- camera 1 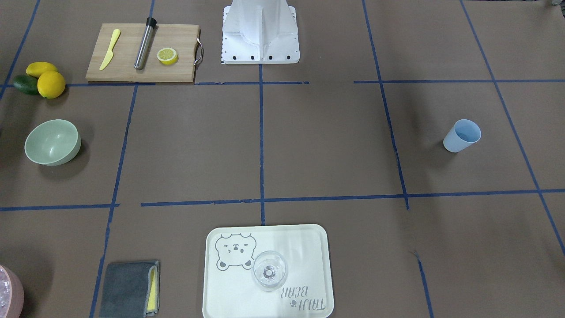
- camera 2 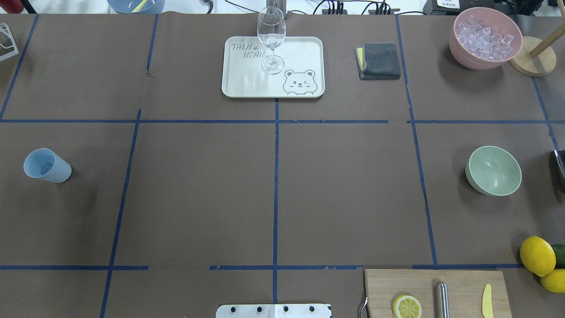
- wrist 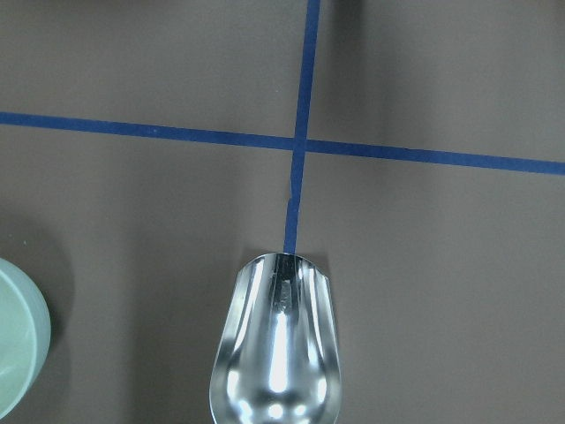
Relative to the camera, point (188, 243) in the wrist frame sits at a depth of 33.9 cm.
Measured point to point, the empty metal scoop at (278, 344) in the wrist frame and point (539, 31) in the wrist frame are 32.5 cm apart.
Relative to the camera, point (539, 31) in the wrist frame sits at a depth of 32.6 cm.
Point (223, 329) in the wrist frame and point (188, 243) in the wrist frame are 7.7 cm apart.
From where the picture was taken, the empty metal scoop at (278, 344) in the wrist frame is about 31.8 cm away.
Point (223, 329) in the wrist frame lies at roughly 34.2 cm from the camera.
